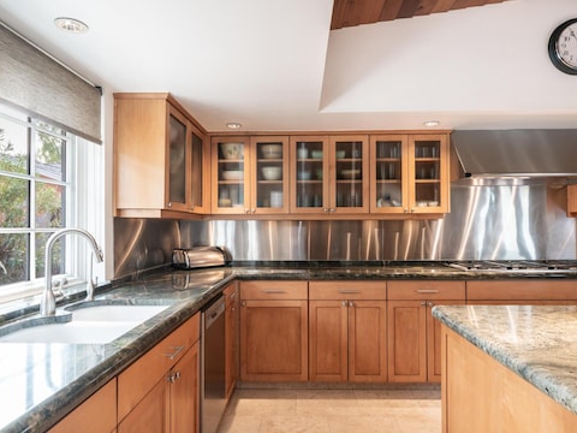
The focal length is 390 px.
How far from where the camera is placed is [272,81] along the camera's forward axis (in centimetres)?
221

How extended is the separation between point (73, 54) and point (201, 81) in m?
0.63

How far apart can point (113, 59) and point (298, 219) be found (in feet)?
6.12

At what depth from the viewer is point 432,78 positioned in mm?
2620

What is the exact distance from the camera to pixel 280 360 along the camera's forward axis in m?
2.91

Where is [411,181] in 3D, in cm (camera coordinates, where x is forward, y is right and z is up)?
(320, 102, 29)

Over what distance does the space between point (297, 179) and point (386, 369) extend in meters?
1.64

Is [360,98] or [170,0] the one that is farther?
[360,98]

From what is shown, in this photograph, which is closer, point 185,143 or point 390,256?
point 185,143

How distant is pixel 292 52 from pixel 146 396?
5.18ft

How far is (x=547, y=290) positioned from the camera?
2.81 m

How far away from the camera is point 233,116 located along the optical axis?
2.86 meters

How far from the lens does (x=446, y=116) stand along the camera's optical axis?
2.77m

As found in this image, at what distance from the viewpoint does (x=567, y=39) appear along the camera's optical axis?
2.57m

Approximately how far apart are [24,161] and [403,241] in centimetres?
285

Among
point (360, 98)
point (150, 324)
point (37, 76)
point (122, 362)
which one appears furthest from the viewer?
point (360, 98)

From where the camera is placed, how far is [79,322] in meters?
1.68

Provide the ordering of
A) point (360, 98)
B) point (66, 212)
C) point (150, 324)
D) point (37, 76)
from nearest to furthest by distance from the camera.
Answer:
point (150, 324), point (37, 76), point (66, 212), point (360, 98)

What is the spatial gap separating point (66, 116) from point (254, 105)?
1121 mm

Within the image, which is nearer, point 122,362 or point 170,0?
point 122,362

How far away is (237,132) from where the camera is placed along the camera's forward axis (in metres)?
3.32

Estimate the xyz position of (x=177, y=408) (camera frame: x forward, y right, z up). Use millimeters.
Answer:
(1643, -465, -804)

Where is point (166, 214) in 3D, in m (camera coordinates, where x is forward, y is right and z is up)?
(2.50, -0.78, 0.01)
